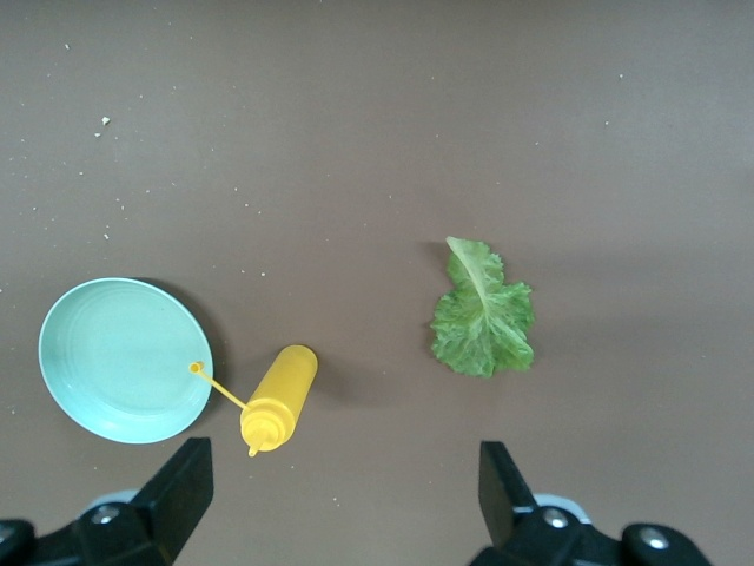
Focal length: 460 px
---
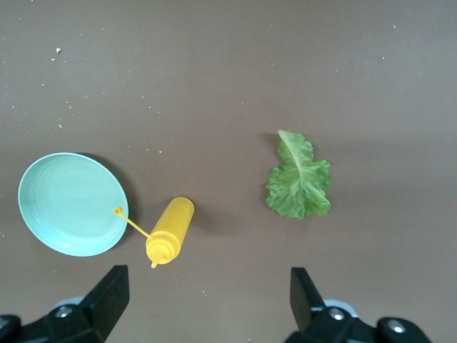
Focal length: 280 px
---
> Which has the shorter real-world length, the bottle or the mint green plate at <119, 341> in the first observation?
The bottle
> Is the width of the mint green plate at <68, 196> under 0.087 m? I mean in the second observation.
Nope
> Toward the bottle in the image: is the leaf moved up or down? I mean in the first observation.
Down
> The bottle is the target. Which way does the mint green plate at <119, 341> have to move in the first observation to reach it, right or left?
Right
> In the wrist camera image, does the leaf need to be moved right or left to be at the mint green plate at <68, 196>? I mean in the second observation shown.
Left
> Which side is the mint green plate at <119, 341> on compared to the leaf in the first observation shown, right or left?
Left
